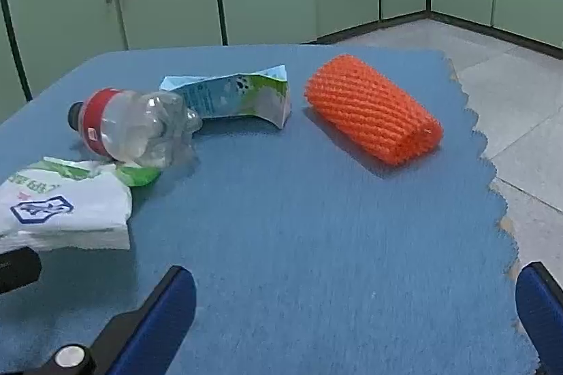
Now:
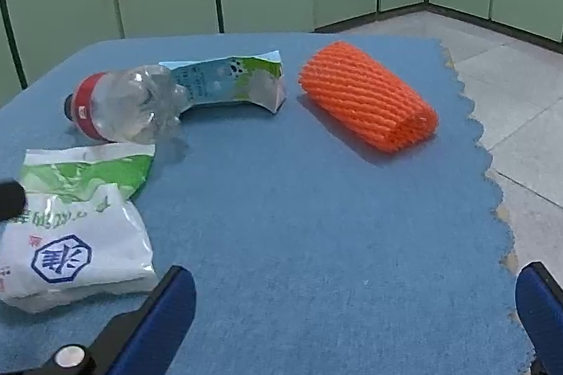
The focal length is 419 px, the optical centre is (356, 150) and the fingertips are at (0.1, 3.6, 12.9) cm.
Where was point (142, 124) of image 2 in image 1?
[153, 148]
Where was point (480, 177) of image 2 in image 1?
[485, 189]
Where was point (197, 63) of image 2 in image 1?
[203, 80]
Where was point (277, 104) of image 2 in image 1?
[283, 119]
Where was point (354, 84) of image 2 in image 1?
[359, 97]
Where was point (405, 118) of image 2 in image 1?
[411, 131]
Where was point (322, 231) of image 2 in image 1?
[330, 245]
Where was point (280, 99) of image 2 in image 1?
[286, 113]
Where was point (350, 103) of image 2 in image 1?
[355, 116]
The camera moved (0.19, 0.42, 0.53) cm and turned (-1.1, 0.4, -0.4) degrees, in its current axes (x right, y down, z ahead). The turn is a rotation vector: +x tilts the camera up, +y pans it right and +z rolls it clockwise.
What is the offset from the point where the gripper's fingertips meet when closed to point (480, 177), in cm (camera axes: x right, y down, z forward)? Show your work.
Match in image 1: (485, 189)
Lens distortion: small
With the camera's turn undone = (485, 189) rotated by (1.1, -0.4, 0.4) degrees = (481, 182)
Disparity in y = 182 − 177 = 5 px, too small to triangulate
Depth ≈ 27.7 cm
Right of the camera ≈ 8.5 cm
Down from the camera ≈ 1.9 cm
Offset = (right, down, depth) − fingertips = (8.5, 1.9, 27.7) − (0.1, 3.6, 12.9) = (8.4, -1.7, 14.8) cm
Between the fingers? no
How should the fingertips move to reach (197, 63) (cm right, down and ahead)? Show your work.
Match in image 1: (203, 80)
Lens distortion: too large to triangulate
Depth ≈ 32.5 cm
Right of the camera ≈ -13.1 cm
Down from the camera ≈ -7.2 cm
Offset = (right, down, depth) − fingertips = (-13.1, -7.2, 32.5) − (0.1, 3.6, 12.9) = (-13.2, -10.8, 19.6) cm
Between the fingers? no
